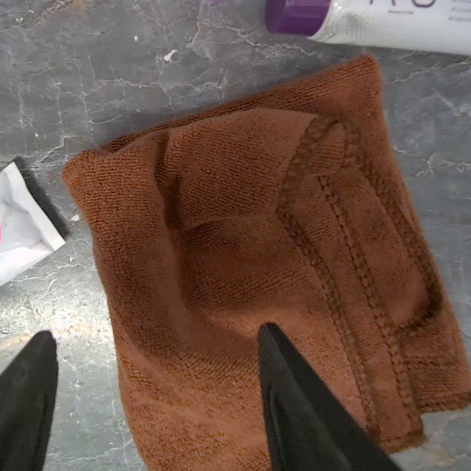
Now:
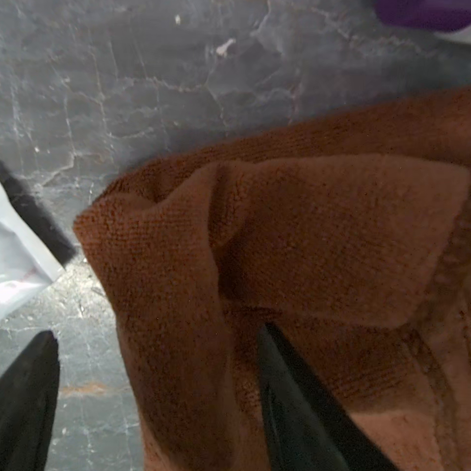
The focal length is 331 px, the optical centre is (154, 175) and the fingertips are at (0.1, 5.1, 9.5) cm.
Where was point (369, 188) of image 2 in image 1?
[250, 126]
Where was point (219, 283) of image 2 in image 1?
[164, 211]
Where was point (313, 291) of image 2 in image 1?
[221, 198]
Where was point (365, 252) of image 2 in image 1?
[247, 165]
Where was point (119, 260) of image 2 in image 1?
[91, 185]
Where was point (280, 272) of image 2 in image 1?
[202, 192]
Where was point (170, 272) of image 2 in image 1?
[125, 191]
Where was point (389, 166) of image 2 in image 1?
[263, 113]
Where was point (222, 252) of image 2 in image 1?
[167, 191]
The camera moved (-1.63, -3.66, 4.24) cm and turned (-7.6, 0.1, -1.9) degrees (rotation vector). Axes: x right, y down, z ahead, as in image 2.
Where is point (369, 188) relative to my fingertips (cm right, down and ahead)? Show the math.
Match in image 1: (250, 126)
Lens distortion: small
With the camera's turn undone = (250, 126) rotated by (7.6, -0.1, 1.9) degrees = (254, 83)
Parallax in x = 254 - 369 = -115 px
Pixels from centre = 254 - 154 = 100 px
Depth = (focal length × move right - pixels from centre × move ahead) / parallax = (331 × (-1.63) - 100 × 4.24) / (-115) = (-539.53 - 424) / (-115) = -963.53 / (-115) = 8.4 cm
Right of the camera = (x - centre x) × depth / focal length = (369 - 154) × 8.4 / 331 = 5.5 cm
Down from the camera = (y - centre y) × depth / focal length = (188 - 175) × 8.4 / 331 = 0.3 cm
From the fingertips = (right, down, depth) - fingertips = (5.5, 0.3, 8.4) - (0.1, 5.1, 9.5) = (5.4, -4.8, -1.1) cm
Between the fingers? no
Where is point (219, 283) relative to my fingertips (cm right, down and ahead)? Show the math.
Match in image 1: (164, 211)
Lens distortion: small
With the camera's turn undone = (164, 211) rotated by (7.6, -0.1, 1.9) degrees = (163, 167)
Parallax in y = 167 - 283 = -116 px
Pixels from centre = 167 - 175 = -8 px
Depth = (focal length × move down - pixels from centre × move ahead) / parallax = (331 × (-3.66) - (-8) × 4.24) / (-116) = (-1211.46 - (-33.92)) / (-116) = -1177.54 / (-116) = 10.2 cm
Right of the camera ≈ 2.0 cm
Down from the camera ≈ 3.1 cm
From the fingertips = (right, down, depth) - fingertips = (2.0, 3.1, 10.2) - (0.1, 5.1, 9.5) = (1.9, -2.0, 0.7) cm
Between the fingers? maybe
